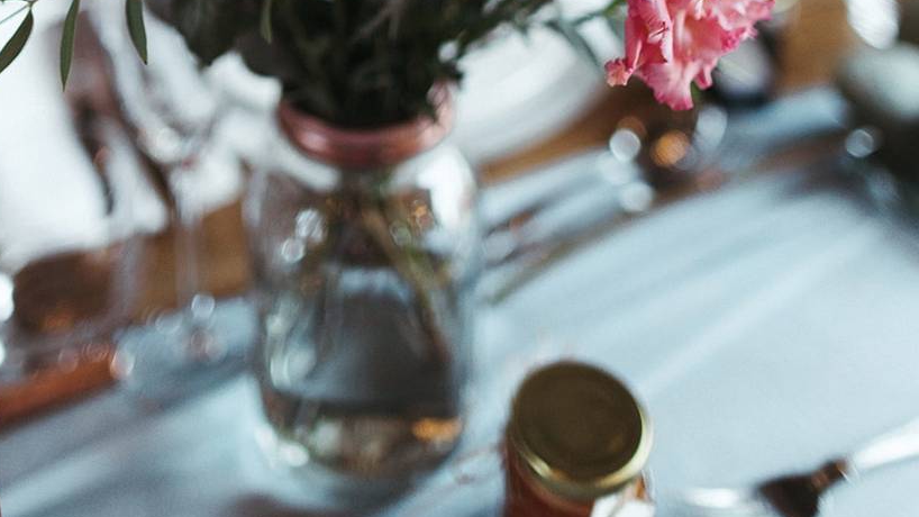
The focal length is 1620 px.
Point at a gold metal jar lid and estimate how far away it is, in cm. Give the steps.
Pixel: (579, 431)
Edge pixels: (519, 389), (639, 473)
Apparent size = sqrt((639 - 519)**2 + (473 - 389)**2) = 146 px
True size ~ 5.7 cm
Distance from the camera = focal length * true size / apparent size = 1620 * 5.7 / 146 = 63.2 cm
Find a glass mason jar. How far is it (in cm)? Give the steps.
Pixel: (363, 293)
Edge pixels: (360, 486), (366, 132)
Apparent size = sqrt((366 - 360)**2 + (486 - 132)**2) = 354 px
True size ~ 15.6 cm
Distance from the camera = focal length * true size / apparent size = 1620 * 15.6 / 354 = 71.4 cm
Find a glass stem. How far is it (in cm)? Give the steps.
Pixel: (189, 247)
Edge pixels: (181, 164), (196, 326)
Apparent size = sqrt((196 - 181)**2 + (326 - 164)**2) = 163 px
True size ~ 7.8 cm
Distance from the camera = focal length * true size / apparent size = 1620 * 7.8 / 163 = 77.5 cm
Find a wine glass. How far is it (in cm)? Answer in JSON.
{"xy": [180, 171], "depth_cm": 76.0}
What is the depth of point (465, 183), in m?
0.711
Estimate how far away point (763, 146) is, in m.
0.878
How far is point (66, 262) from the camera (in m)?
0.788
